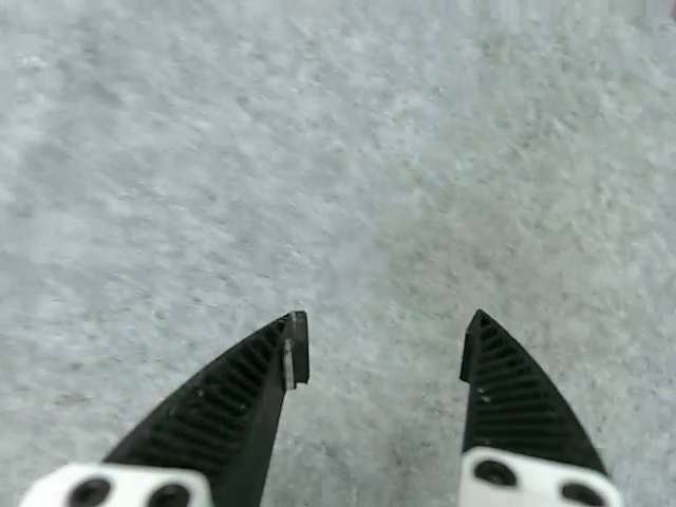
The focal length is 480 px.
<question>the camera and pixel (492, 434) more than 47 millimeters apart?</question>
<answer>Yes.</answer>
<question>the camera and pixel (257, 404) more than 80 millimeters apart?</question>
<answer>Yes.</answer>
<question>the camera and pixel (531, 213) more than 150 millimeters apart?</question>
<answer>Yes.</answer>
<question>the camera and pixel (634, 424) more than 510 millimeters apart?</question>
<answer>No.</answer>
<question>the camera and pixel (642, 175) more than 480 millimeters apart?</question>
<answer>No.</answer>
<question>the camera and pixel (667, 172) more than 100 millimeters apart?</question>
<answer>Yes.</answer>
